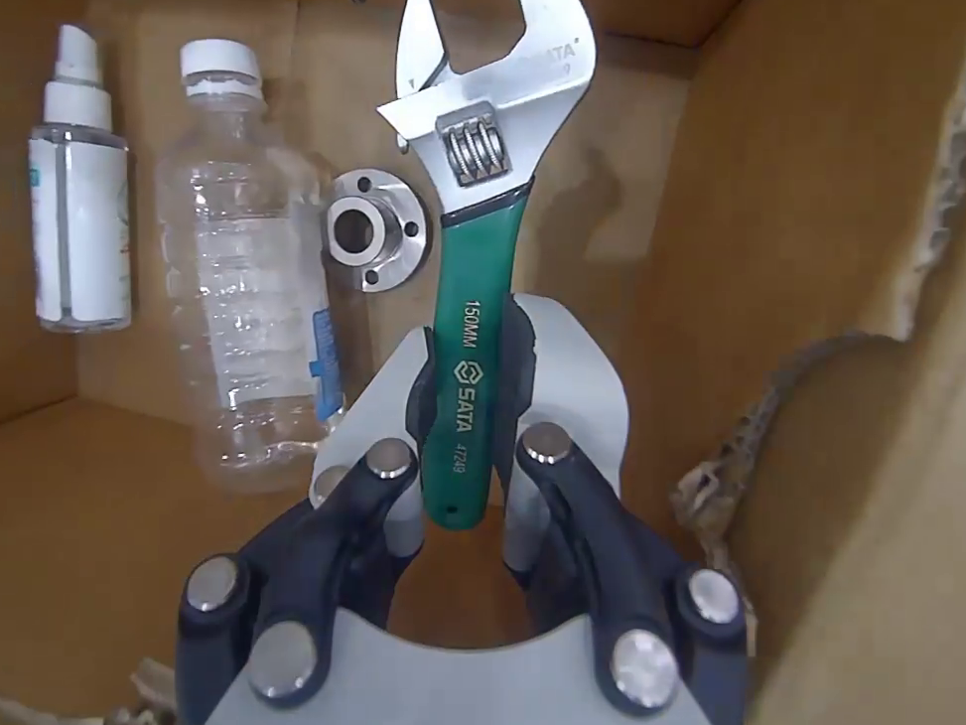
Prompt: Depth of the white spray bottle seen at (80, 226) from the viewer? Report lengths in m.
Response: The camera is 0.215 metres from the white spray bottle seen at (80, 226).

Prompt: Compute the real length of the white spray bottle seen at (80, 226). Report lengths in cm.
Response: 14.2 centimetres end to end.

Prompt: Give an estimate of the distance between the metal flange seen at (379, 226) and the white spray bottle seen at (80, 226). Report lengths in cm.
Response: roughly 14.2 centimetres

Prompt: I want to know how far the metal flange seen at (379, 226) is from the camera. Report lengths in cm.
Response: The camera is 20.3 centimetres from the metal flange seen at (379, 226).

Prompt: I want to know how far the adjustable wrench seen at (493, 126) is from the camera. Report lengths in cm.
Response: The depth is 9.6 centimetres.

